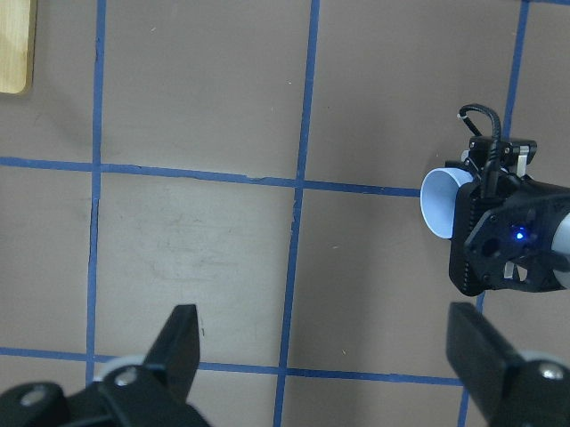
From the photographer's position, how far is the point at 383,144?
49.1 cm

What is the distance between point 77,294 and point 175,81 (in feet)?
0.92

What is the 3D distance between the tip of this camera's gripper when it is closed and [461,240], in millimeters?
202

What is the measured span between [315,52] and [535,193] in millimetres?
283

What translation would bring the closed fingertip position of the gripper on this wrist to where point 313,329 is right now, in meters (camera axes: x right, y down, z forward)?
(0.015, 0.107, 0.357)

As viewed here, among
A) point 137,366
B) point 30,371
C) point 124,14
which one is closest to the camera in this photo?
point 137,366

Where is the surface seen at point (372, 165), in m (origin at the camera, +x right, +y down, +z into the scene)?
(0.095, -0.055, 0.493)

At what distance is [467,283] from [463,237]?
0.116 ft

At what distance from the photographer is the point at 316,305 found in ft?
1.68

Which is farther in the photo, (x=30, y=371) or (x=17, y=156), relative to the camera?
(x=30, y=371)

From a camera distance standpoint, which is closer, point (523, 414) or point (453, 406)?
point (523, 414)

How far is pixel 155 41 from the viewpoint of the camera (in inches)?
18.47

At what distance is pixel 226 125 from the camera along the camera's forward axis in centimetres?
48.3

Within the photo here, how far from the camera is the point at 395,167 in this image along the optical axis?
1.622ft

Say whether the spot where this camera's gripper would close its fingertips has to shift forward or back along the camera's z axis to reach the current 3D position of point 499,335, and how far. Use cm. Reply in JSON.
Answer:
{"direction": "back", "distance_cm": 4.0}

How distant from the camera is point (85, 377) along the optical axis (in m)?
0.52

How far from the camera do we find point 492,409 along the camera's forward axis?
0.10 metres

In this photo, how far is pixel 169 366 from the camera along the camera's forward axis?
0.367 feet

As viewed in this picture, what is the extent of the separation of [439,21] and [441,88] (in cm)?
7.5

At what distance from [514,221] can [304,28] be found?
313 millimetres

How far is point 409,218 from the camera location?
503mm

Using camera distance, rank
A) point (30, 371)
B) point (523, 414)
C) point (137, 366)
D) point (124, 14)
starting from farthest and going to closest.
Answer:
point (30, 371)
point (124, 14)
point (137, 366)
point (523, 414)

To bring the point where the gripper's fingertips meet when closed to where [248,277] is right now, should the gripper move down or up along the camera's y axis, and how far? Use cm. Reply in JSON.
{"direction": "down", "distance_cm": 4.2}

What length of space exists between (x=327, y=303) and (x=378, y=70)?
0.28 m

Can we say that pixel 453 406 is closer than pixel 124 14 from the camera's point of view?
No

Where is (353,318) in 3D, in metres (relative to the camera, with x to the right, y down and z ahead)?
(0.075, 0.131, 0.516)

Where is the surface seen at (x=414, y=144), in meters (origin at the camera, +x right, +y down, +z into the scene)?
(0.144, -0.080, 0.492)
